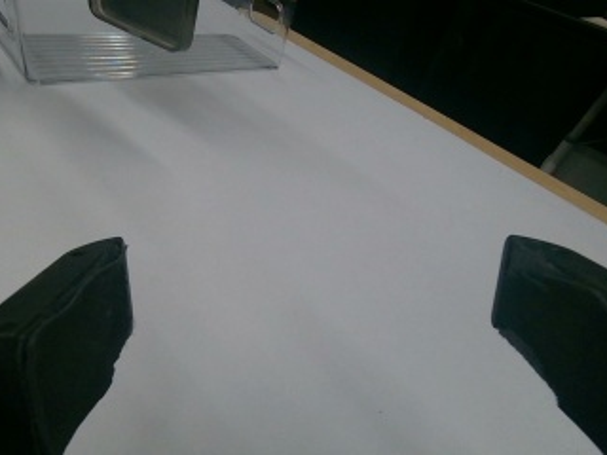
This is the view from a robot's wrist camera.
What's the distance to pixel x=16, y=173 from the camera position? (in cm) 21.9 cm.
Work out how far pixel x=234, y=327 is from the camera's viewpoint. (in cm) That's 18.7 cm.
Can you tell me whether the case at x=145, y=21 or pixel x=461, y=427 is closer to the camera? That's pixel x=461, y=427.
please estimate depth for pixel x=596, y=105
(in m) 1.415 m, roughly.
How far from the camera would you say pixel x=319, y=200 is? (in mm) About 283 mm.
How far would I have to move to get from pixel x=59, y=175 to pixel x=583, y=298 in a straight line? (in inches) I get 9.7 in.
